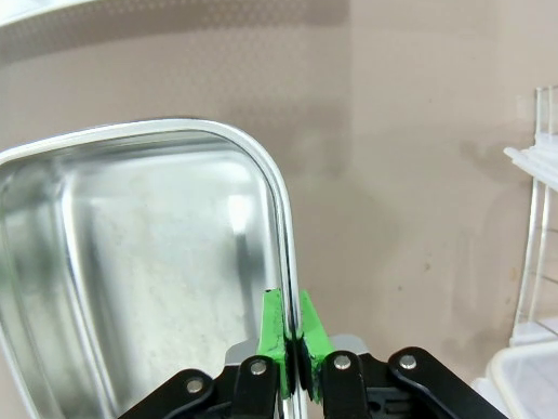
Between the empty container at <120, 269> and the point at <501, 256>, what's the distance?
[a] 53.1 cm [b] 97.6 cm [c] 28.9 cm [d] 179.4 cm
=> [c] 28.9 cm
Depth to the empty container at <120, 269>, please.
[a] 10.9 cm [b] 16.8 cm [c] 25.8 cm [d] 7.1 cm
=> [c] 25.8 cm
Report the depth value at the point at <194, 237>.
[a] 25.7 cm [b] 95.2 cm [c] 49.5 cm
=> [a] 25.7 cm
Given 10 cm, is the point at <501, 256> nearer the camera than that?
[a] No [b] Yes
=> [a] No
